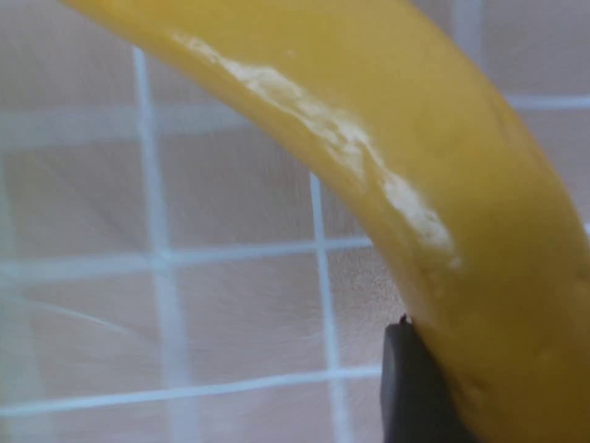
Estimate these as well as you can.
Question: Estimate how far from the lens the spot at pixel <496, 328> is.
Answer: 89 millimetres

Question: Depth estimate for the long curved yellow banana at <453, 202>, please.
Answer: 88 millimetres

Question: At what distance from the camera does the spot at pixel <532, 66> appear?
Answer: 188 millimetres

